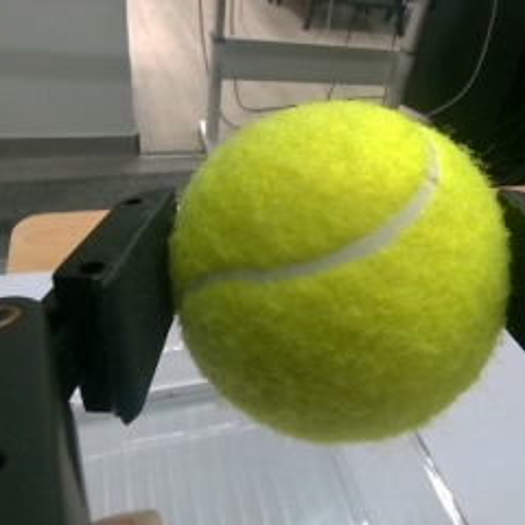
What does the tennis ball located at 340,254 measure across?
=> 2.6 in.
